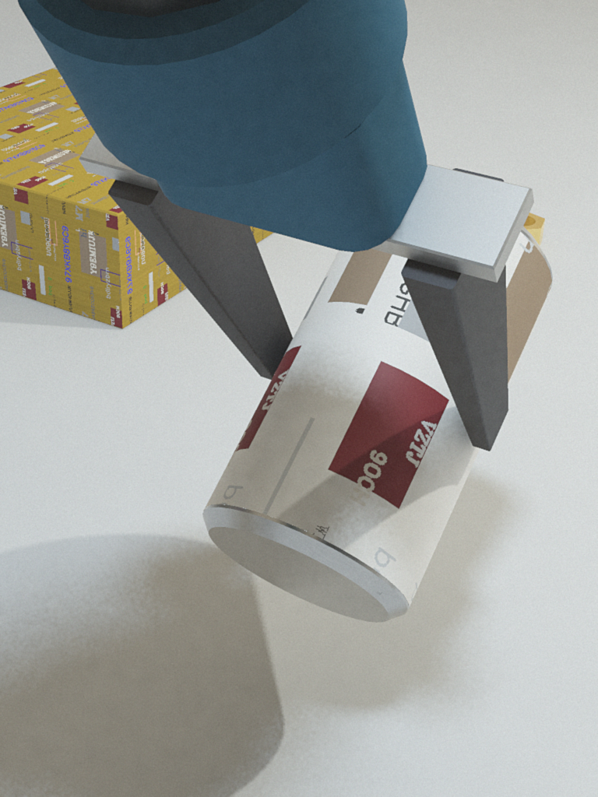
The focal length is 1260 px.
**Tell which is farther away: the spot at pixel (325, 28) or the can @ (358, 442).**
The can @ (358, 442).

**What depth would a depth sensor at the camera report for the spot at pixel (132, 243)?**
Approx. 59.0 cm.

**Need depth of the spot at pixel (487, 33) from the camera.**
Approx. 108.7 cm.

